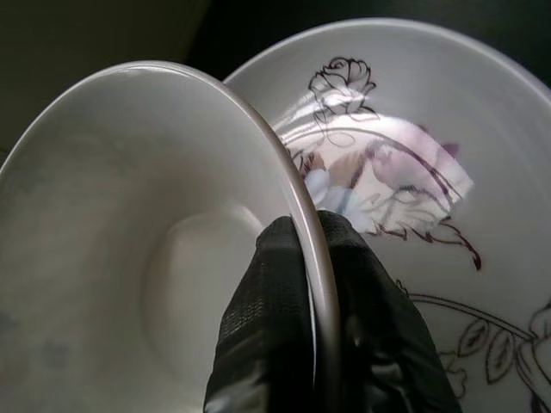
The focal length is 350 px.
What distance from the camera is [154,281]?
144mm

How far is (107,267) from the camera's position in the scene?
142mm

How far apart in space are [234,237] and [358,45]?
0.084 meters

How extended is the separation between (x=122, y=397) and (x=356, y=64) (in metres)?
0.155

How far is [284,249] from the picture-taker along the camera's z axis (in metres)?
0.068

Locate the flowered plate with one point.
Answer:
(448,172)

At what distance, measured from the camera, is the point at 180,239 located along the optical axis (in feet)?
0.455

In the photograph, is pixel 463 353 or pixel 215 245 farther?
pixel 215 245

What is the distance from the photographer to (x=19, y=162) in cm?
11.8

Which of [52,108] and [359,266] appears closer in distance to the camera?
[359,266]

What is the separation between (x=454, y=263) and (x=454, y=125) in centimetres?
4.5

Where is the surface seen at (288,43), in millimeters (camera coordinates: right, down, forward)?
(5, -65, 142)

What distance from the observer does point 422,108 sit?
0.398ft

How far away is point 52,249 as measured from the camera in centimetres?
13.2

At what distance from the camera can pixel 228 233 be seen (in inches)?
5.02

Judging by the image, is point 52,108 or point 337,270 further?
point 52,108

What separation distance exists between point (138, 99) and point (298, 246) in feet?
0.234

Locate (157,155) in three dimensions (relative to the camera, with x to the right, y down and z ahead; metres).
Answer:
(-0.043, -0.017, 0.126)
